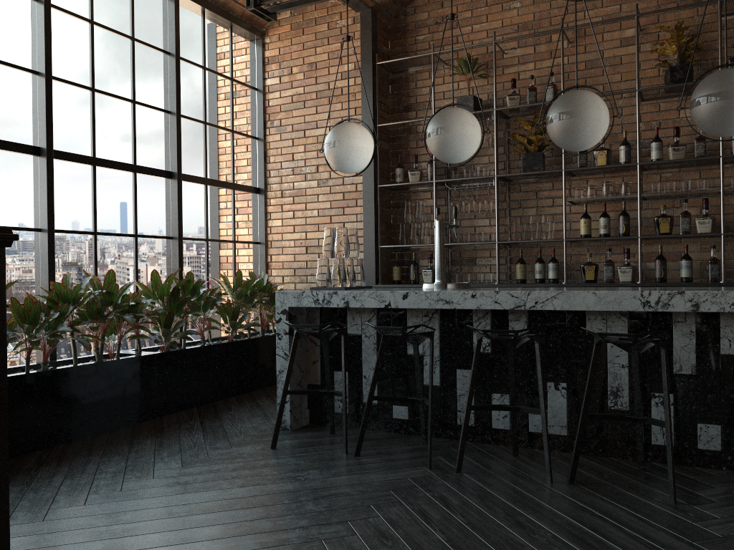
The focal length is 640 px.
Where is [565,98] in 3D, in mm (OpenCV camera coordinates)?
(1085, -967, 3480)

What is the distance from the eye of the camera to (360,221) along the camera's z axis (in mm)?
6040

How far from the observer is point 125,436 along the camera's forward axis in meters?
4.00

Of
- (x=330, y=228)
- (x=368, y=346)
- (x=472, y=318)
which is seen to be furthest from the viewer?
(x=330, y=228)

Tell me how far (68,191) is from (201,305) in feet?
4.39

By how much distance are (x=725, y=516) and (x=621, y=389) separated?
872 mm

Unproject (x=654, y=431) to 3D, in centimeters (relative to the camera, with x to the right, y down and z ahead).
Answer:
(148, 81, 328)

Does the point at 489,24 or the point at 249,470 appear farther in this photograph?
the point at 489,24

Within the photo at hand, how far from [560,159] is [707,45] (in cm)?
139

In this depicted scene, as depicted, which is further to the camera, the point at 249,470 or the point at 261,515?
the point at 249,470

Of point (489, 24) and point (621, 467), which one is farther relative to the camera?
point (489, 24)

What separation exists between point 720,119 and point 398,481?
2.38m

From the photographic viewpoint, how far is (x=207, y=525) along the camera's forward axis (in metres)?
2.55

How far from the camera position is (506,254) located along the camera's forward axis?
5671 millimetres

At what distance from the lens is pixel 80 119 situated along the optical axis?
4652 millimetres

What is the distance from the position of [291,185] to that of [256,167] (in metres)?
0.45

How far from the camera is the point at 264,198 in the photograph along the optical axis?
256 inches

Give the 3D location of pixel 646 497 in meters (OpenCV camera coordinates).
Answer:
(1.23, 0.98, 2.80)

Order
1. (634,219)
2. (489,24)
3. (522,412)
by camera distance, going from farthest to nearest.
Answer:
(489,24)
(634,219)
(522,412)

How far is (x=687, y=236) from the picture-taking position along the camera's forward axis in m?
4.78

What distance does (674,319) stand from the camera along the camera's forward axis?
3228 mm

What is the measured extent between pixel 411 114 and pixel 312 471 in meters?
3.98

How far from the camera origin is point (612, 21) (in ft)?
16.4
